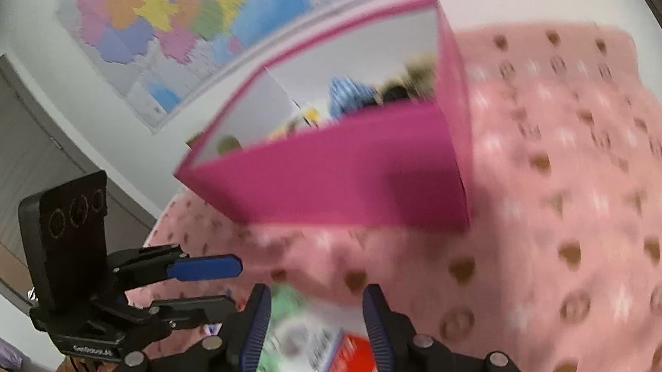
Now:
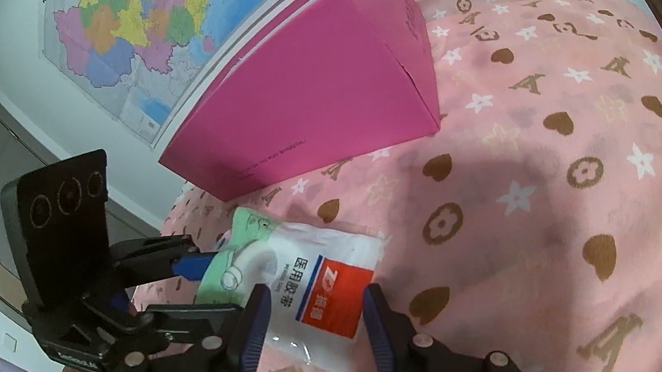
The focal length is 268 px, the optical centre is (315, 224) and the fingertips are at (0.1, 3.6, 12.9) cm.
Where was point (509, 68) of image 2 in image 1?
[542, 178]
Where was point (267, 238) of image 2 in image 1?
[295, 307]
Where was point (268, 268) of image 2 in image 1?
[297, 335]
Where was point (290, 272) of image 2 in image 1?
[316, 340]
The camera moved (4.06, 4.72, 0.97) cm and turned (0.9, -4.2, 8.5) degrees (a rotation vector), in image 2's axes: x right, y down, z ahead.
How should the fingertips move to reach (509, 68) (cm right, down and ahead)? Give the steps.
Same point in image 1: (542, 178)
Lens distortion: too large to triangulate
Depth by eye ≈ 12.1 cm
Right of the camera ≈ 13.0 cm
Down from the camera ≈ -10.5 cm
Offset = (right, down, depth) - fingertips = (13.0, -10.5, 12.1) - (0.1, 3.6, 12.9) = (12.9, -14.1, -0.8) cm
Between the fingers? no
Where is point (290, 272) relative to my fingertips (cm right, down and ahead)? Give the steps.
Same point in image 1: (316, 340)
Lens distortion: too large to triangulate
Depth by eye ≈ 13.4 cm
Right of the camera = (x - centre x) * depth / focal length = (290 - 315) * 13.4 / 268 = -1.2 cm
Down from the camera = (y - centre y) * depth / focal length = (272 - 224) * 13.4 / 268 = 2.4 cm
Offset = (right, down, depth) - fingertips = (-1.2, 2.4, 13.4) - (0.1, 3.6, 12.9) = (-1.3, -1.2, 0.5) cm
Between the fingers? maybe
